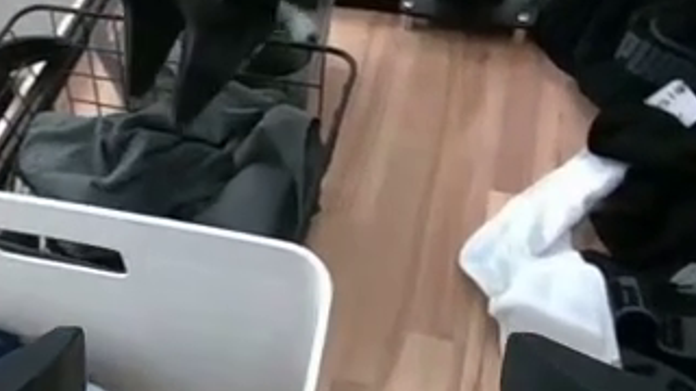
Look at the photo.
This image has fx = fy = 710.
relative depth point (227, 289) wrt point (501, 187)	-28.6 cm
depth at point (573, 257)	54.7 cm
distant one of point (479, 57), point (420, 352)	point (479, 57)
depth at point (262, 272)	33.1 cm
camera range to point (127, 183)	48.1 cm
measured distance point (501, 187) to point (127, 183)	32.3 cm
